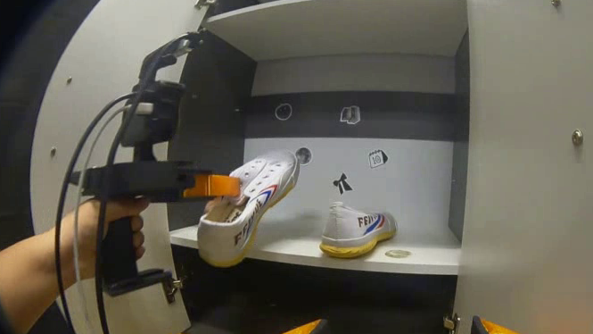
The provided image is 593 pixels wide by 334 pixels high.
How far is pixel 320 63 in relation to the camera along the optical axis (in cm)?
66.3

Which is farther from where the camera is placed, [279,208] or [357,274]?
[279,208]

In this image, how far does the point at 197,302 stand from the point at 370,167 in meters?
0.483

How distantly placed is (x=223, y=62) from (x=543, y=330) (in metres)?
0.699

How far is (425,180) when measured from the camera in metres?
0.556

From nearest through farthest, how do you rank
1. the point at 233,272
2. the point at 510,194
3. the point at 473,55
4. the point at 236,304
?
the point at 510,194
the point at 473,55
the point at 236,304
the point at 233,272

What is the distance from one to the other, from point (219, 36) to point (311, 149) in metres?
0.376

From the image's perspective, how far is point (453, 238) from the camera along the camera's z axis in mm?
412

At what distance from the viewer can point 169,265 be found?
1.442ft

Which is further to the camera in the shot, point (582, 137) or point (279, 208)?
point (279, 208)

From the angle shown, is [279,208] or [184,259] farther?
[279,208]

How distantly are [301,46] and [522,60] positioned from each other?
0.553 metres

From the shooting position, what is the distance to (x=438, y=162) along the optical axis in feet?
1.796

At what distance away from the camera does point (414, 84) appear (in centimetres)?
57.4

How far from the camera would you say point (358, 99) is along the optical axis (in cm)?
62.0

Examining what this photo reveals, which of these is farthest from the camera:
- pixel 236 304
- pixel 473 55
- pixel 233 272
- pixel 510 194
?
pixel 233 272

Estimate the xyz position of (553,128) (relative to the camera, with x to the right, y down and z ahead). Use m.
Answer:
(0.130, -0.030, 0.104)

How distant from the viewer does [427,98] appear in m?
0.560

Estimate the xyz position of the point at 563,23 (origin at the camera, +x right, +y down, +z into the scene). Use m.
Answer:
(0.123, -0.098, 0.082)

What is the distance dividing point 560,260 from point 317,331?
128mm

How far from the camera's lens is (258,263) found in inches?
27.03

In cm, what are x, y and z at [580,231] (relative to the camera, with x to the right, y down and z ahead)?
(11.7, 2.8, 7.3)

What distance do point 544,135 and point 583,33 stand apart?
0.074 meters
